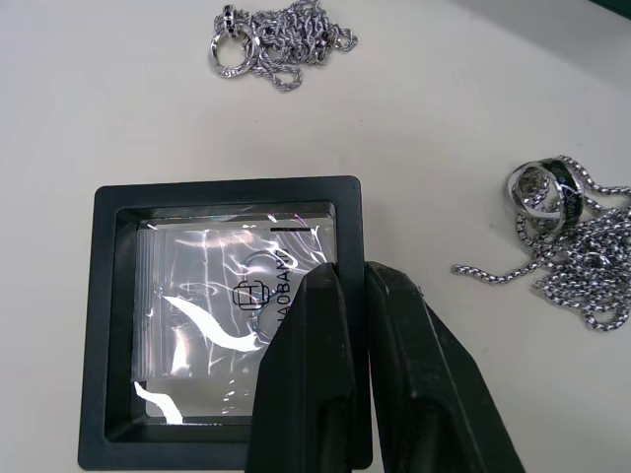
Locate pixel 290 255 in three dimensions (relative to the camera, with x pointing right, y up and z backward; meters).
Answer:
(-0.006, -0.005, -0.101)

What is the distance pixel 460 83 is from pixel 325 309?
0.104 metres

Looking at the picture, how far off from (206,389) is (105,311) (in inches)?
1.22

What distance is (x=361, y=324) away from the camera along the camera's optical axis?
8.7cm

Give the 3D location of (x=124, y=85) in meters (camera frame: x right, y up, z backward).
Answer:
(-0.076, 0.060, -0.154)

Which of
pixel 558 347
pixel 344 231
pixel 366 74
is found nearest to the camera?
pixel 344 231

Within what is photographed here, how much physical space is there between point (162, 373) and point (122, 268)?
0.093ft

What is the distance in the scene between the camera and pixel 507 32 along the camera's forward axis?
0.136m

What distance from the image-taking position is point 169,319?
100 millimetres

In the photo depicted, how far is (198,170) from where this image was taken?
0.467 feet

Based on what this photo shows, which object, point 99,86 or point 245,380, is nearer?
point 245,380

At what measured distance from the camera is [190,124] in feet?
0.482

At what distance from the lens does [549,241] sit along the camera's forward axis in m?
0.118

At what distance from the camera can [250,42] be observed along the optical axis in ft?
0.479

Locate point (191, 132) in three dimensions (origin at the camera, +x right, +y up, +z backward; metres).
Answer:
(-0.046, 0.039, -0.146)

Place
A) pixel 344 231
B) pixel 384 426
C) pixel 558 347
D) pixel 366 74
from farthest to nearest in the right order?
pixel 366 74, pixel 558 347, pixel 344 231, pixel 384 426

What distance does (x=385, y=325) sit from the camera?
70mm

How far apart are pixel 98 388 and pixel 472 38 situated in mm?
158

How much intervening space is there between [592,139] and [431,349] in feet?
0.349

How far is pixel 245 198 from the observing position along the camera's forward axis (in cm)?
9.6

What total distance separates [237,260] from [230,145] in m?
0.058

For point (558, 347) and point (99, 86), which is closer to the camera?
point (558, 347)

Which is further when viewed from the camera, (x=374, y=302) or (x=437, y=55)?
(x=437, y=55)
